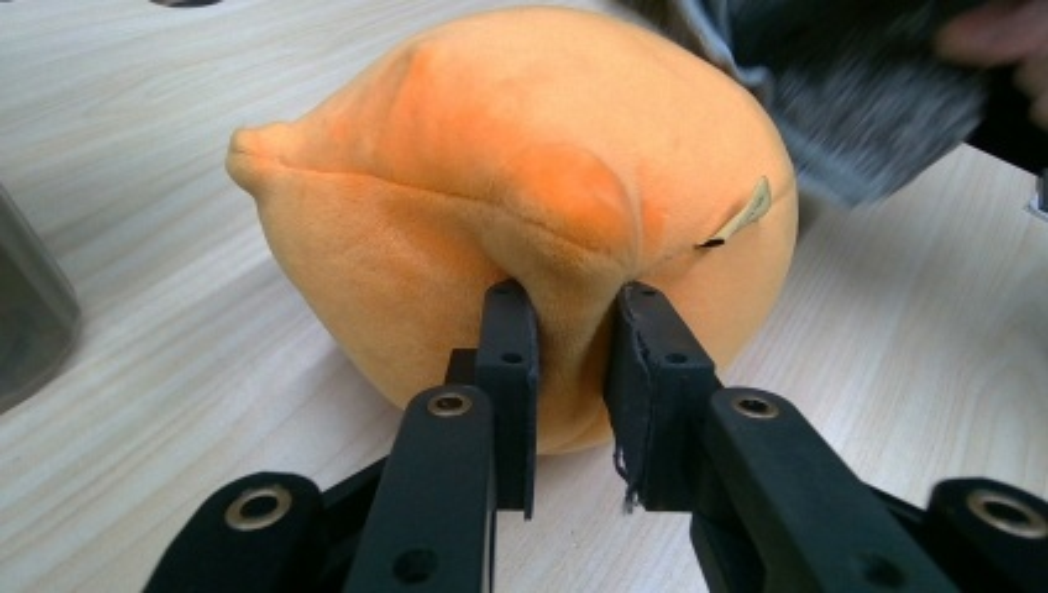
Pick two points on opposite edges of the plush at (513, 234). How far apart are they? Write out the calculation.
Actual size ≈ 12.1 cm
Edge pixels: (334, 333), (754, 103)
Size in the image = √((754 - 334)² + (333 - 103)²) = 479 px
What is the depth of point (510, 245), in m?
0.10
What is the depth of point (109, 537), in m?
0.14
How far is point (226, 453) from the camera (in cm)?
15.7
